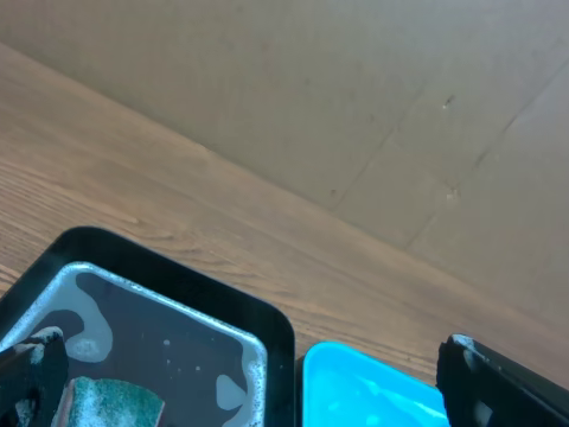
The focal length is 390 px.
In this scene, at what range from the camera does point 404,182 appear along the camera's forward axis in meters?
0.631

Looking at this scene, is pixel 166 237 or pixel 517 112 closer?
pixel 166 237

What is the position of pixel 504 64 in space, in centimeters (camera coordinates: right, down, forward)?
(30.0, -20.4, 54.9)

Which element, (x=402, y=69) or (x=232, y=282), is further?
(x=402, y=69)

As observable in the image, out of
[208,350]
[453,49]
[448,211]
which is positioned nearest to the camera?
[208,350]

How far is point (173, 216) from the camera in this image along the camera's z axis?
412 millimetres

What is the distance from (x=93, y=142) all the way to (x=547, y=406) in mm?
482

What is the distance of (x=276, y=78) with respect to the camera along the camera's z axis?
1.848 ft

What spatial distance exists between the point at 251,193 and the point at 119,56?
0.286m

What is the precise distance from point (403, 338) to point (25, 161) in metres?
0.446

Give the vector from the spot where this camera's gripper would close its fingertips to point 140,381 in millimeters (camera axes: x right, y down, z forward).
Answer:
(-85, 75, 147)

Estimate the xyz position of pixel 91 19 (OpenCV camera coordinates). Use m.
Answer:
(-0.278, -0.280, 0.532)

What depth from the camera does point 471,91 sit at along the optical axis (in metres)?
0.566

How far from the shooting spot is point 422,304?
0.547 metres

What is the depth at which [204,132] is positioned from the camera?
60.1 cm

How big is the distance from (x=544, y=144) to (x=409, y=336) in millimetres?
367

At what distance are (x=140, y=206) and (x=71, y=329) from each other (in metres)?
0.174

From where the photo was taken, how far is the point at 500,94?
0.567 m

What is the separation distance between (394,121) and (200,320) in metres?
0.427

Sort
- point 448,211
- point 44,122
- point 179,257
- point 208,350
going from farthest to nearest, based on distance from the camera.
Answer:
point 448,211 > point 44,122 > point 179,257 > point 208,350

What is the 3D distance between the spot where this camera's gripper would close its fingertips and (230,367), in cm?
21.2

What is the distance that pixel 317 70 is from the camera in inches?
21.93

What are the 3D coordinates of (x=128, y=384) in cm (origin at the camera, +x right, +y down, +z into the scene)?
(-8.7, 9.5, 20.7)

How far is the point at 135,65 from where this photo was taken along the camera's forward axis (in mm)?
560

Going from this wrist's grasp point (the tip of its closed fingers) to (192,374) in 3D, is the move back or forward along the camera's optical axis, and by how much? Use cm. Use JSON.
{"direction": "forward", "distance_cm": 17.1}

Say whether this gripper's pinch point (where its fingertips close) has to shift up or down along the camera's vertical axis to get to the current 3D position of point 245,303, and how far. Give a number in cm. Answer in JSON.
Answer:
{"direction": "down", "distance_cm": 3.8}

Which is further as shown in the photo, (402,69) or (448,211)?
(448,211)
